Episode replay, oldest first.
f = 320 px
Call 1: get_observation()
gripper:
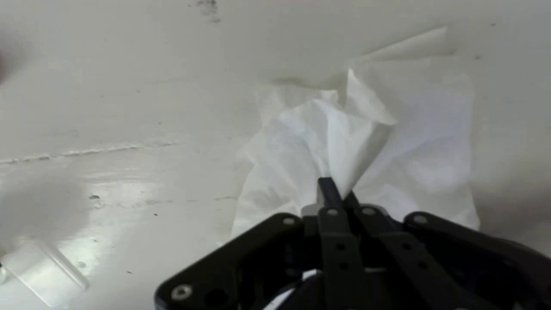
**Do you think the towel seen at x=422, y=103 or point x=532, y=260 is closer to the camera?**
point x=532, y=260

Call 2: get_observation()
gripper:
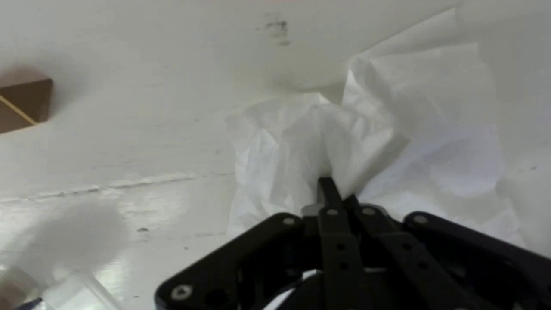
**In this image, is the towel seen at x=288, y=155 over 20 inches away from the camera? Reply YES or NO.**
NO

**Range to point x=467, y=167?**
roughly 6.4 inches

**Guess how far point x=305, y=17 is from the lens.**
roughly 5.7 inches

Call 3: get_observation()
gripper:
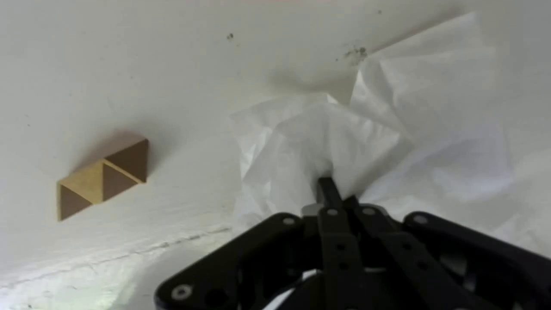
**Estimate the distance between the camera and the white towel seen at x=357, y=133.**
roughly 5.9 inches

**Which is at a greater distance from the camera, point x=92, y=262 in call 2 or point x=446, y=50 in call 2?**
point x=92, y=262 in call 2

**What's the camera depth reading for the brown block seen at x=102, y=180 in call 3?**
roughly 6.5 inches

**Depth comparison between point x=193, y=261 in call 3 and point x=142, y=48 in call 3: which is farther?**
point x=193, y=261 in call 3

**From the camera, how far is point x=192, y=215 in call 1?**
roughly 8.1 inches

